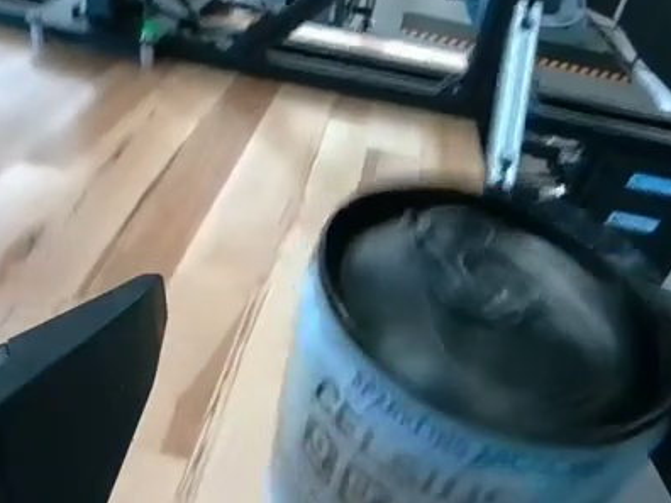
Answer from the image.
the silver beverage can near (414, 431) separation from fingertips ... 0.04 m
